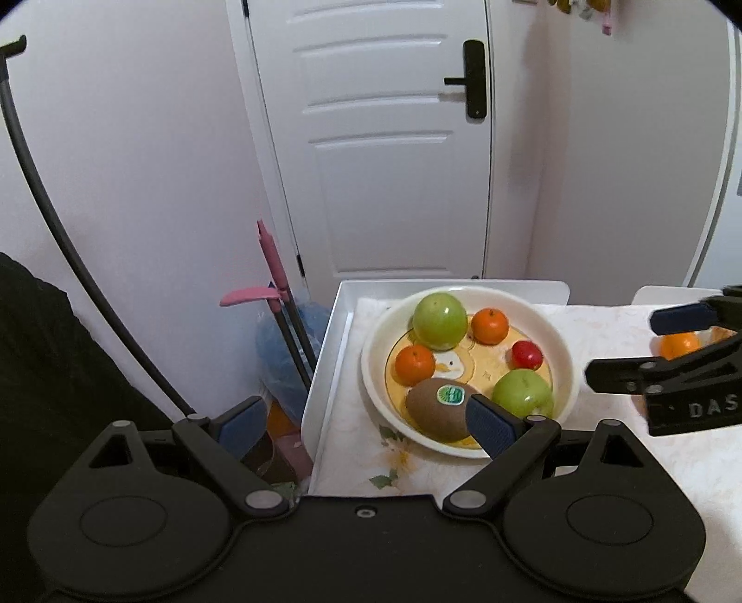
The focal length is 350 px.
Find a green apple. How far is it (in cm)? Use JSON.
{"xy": [439, 319], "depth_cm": 31.8}
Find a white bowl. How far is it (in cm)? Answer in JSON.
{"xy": [524, 317], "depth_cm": 34.3}
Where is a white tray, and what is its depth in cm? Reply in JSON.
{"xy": [537, 291], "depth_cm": 37.0}
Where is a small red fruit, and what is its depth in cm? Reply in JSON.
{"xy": [527, 355], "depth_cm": 29.9}
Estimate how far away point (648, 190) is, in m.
0.467
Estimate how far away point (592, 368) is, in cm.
15.6
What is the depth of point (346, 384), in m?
0.321
